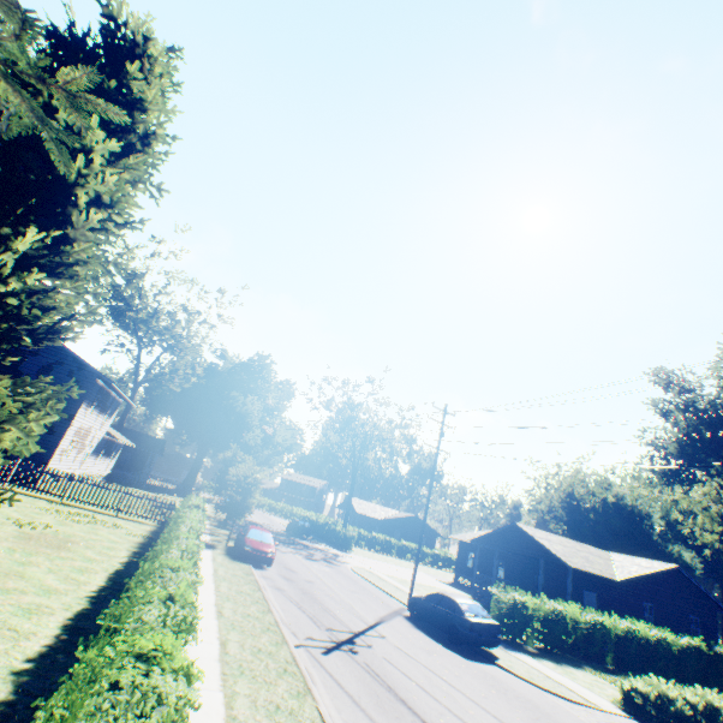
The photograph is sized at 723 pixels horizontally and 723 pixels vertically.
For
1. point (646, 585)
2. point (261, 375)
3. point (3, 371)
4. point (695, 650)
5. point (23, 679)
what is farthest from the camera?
point (261, 375)

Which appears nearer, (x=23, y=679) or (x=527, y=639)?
(x=23, y=679)

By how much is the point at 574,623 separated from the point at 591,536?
152 ft

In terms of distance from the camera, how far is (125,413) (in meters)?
49.7

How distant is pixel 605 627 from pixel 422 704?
18080 mm

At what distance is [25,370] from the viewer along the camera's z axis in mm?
27509

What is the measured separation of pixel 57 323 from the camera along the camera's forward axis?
11.4m

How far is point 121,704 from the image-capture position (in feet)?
10.4

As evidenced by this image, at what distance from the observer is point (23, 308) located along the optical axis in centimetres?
1026

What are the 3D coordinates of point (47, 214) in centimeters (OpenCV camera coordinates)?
(-885, -414, 1078)

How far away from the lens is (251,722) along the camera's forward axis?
261 inches

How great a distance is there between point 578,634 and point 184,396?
56.7 meters

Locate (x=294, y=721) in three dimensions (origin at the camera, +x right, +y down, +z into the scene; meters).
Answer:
(-1.21, 6.52, 7.03)

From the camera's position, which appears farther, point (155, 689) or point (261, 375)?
point (261, 375)

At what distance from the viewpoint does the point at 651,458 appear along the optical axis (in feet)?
155

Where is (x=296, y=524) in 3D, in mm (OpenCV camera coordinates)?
(-7776, 19268, 45677)

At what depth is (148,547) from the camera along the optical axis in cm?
1778

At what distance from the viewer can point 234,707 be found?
6.90m

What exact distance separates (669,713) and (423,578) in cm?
2677

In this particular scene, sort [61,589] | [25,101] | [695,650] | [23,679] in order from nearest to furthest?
1. [25,101]
2. [23,679]
3. [61,589]
4. [695,650]

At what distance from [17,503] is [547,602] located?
28123 millimetres

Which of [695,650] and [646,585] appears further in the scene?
[646,585]

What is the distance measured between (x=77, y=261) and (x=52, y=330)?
252 cm
